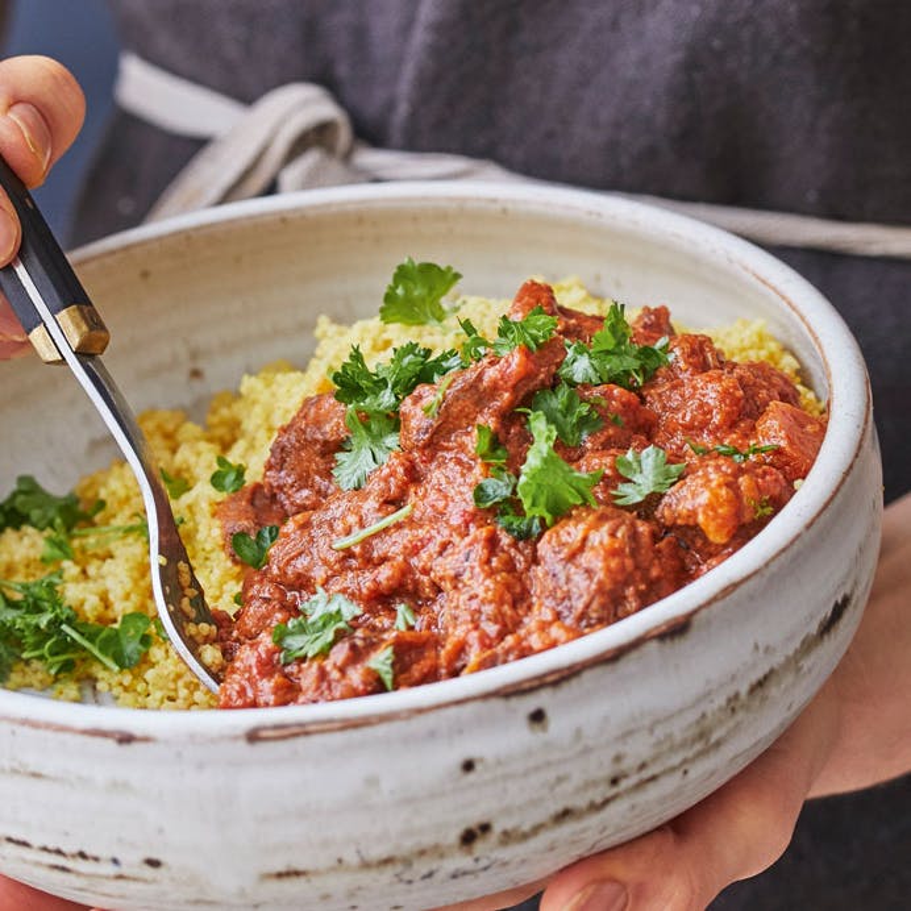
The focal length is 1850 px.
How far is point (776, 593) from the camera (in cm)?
31.9
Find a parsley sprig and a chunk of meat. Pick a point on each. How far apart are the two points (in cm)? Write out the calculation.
Parsley sprig: pixel (379, 404), depth ≈ 37.6 cm
Chunk of meat: pixel (478, 395), depth ≈ 36.0 cm
Gap in the image plane ≈ 2.0 cm
Depth gap = 37.6 - 36.0 = 1.6 cm
Distance = sqrt(gap in the image plane^2 + depth gap^2) = sqrt(2.0^2 + 1.6^2) = 2.6 cm
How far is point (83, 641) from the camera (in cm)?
37.4
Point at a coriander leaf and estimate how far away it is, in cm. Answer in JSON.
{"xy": [390, 377], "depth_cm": 37.7}
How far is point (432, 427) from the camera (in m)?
0.361
